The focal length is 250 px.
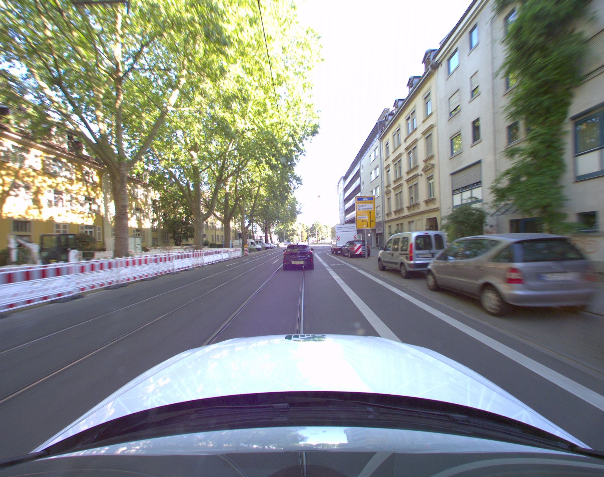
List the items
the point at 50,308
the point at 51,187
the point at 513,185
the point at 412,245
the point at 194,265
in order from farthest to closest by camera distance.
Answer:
1. the point at 51,187
2. the point at 194,265
3. the point at 513,185
4. the point at 412,245
5. the point at 50,308

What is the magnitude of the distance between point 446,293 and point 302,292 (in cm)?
404

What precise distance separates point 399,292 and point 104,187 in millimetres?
33016

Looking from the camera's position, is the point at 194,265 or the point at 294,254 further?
the point at 194,265

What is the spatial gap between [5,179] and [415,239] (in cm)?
2830

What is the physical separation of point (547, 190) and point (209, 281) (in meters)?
13.7

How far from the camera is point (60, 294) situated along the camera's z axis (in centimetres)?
747

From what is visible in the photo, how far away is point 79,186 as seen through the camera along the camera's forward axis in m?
24.7

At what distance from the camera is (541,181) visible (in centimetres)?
969

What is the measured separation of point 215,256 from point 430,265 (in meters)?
17.2

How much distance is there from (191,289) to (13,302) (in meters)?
4.99

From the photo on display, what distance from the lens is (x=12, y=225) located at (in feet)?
62.0

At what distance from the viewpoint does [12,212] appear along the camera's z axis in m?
19.0

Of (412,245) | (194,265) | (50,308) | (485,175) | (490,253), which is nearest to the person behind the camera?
(490,253)

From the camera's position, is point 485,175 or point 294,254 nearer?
point 294,254

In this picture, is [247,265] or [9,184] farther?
[9,184]

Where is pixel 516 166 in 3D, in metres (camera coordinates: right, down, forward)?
(8.99, -2.99, 10.47)

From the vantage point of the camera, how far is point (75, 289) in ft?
26.1

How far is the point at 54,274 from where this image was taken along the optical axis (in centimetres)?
731

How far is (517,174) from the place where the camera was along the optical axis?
1104 centimetres

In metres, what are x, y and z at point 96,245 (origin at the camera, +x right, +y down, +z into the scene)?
(-21.86, 0.76, 26.47)

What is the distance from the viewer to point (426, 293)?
7065mm

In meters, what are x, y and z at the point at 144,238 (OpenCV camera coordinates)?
(-22.16, 0.07, 34.99)
